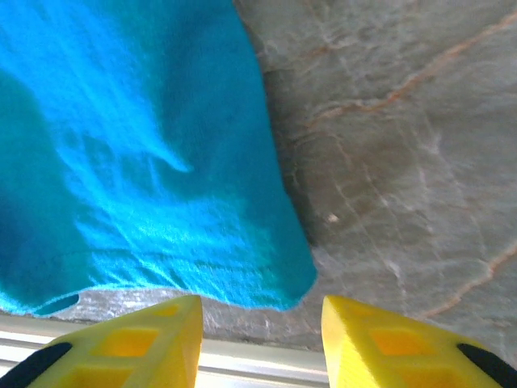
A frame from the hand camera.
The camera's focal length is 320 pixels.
[request] Determine whether the gripper is lined up with the cloth at pixel (140,181) to a tolerance of 37mm.
[reply] No
[request] Looking down the gripper's axis, how far ahead of the tips is the cloth at pixel (140,181)? Give it in millimeters.
[reply] 16mm more.
